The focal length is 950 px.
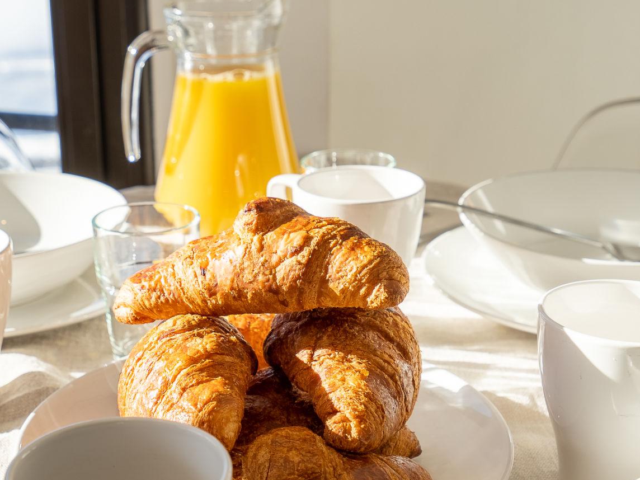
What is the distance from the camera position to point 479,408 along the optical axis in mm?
563

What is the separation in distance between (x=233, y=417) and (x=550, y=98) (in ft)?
4.63

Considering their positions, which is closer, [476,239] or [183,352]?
[183,352]

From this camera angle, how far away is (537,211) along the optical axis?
0.89m

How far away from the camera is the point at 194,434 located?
0.37 metres

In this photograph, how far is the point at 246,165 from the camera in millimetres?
859

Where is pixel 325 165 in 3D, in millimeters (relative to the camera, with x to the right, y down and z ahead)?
(4, -66, 845)

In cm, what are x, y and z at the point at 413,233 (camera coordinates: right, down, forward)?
(7, 0, 71)

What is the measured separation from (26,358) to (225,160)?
26cm

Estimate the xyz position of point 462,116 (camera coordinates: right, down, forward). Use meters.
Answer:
(0.25, -0.22, 1.73)

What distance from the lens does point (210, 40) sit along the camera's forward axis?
84 cm

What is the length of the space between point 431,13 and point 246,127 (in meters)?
0.87

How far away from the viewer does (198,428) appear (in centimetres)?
41

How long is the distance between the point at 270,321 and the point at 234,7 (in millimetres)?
485

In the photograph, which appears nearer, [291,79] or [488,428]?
[488,428]

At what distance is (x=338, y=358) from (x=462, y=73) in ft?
4.14

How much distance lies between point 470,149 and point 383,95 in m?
0.20

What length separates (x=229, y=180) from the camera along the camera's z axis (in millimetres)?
855

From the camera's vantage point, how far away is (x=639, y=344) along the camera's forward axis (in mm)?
463

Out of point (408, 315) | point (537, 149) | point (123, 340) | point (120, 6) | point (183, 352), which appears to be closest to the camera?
point (183, 352)

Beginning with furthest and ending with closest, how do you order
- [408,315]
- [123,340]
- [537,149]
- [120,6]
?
[537,149], [120,6], [408,315], [123,340]

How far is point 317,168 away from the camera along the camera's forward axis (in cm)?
80
